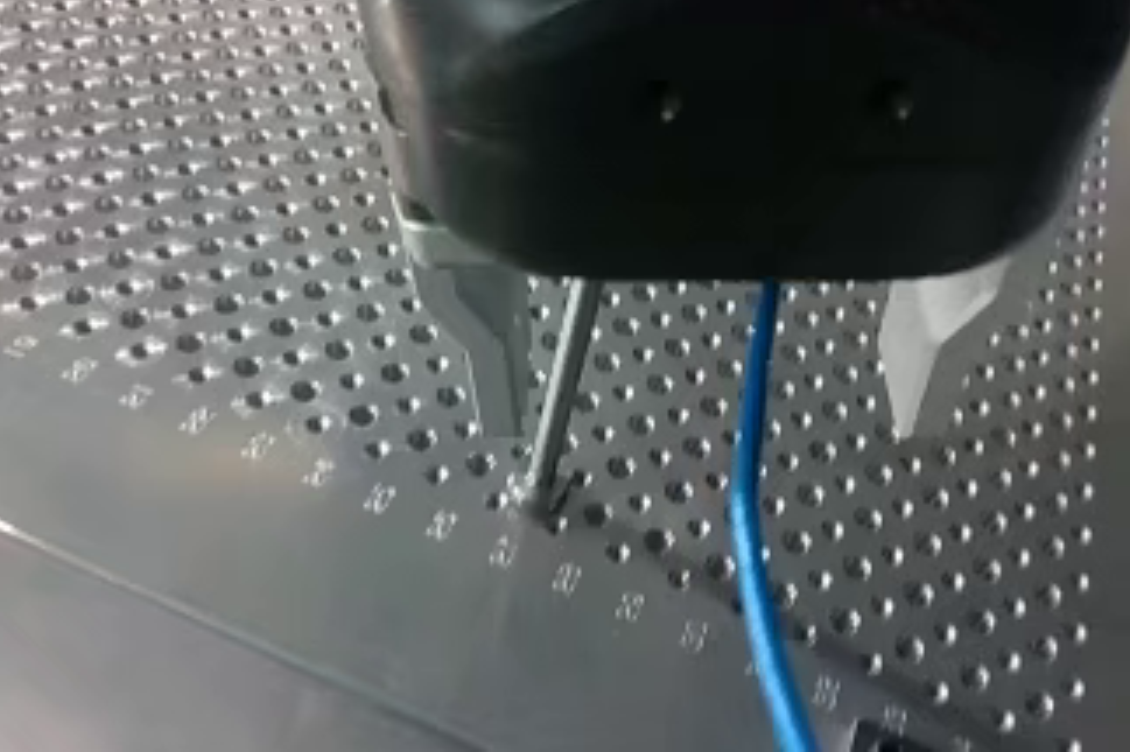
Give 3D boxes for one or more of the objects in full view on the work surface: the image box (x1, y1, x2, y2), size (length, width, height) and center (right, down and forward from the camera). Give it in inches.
metal rod: [528, 280, 602, 514]; [0.4, 0.2, 3.5]; [0.0, 0.3, 11.6] in

